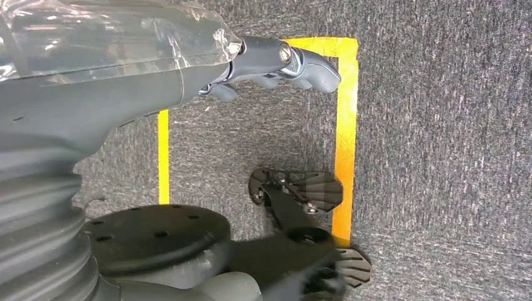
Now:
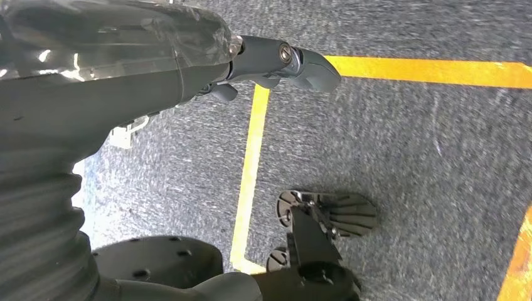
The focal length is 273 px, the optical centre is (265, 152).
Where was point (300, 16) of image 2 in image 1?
out of view
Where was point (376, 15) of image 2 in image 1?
out of view
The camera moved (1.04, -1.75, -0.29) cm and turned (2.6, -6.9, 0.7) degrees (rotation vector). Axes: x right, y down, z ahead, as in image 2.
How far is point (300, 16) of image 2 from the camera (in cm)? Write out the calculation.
In image 1: out of view, so can't triangulate
Depth by eye ≈ 59.5 cm
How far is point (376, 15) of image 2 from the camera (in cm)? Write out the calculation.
In image 1: out of view, so can't triangulate
Depth by eye ≈ 53.2 cm
